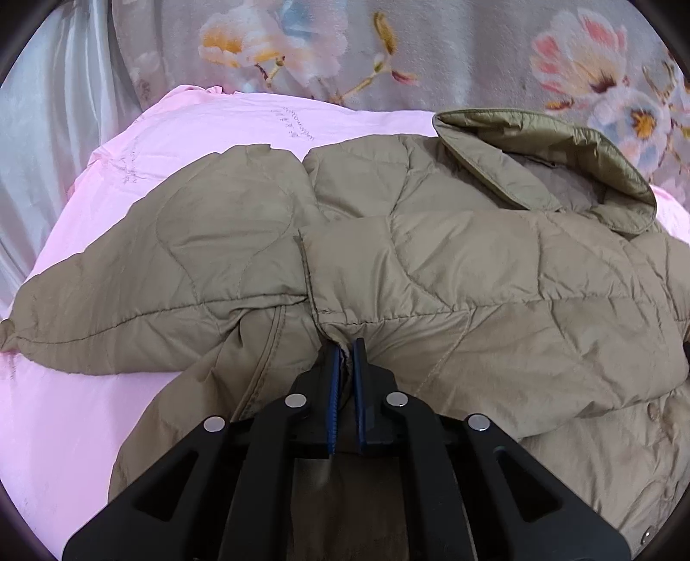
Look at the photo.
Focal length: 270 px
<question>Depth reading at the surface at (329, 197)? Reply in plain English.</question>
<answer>The depth is 18.8 cm.</answer>
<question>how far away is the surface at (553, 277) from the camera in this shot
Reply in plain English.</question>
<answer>Depth: 13.0 cm.</answer>
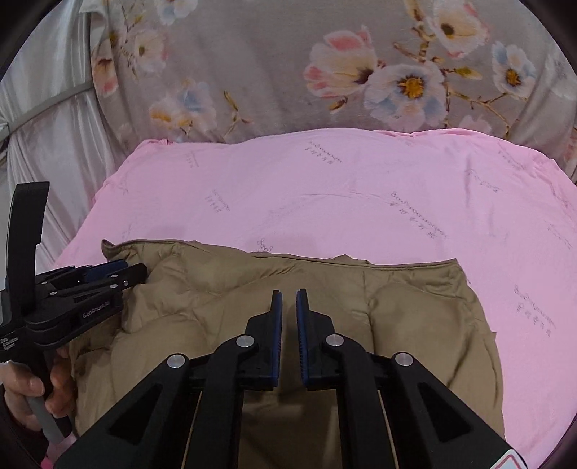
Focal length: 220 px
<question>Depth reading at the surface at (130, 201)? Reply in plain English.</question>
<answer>The depth is 45.9 cm.</answer>
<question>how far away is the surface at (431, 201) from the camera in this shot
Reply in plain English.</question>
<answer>Depth: 29.3 cm.</answer>
